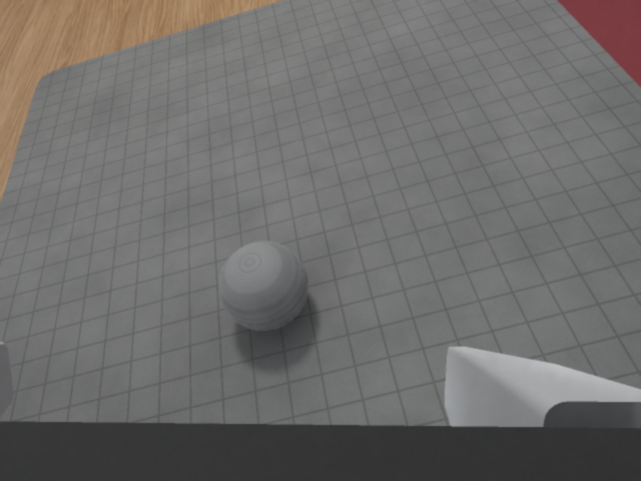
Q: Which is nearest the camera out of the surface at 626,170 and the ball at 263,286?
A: Should be the ball at 263,286.
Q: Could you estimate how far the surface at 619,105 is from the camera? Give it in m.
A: Close to 0.281 m.
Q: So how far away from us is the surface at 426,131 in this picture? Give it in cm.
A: Close to 30.1 cm.
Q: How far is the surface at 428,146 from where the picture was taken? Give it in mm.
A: Around 294 mm.
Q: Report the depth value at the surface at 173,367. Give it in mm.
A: It's 244 mm away.
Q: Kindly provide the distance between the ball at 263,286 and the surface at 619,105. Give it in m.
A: Close to 0.229 m.
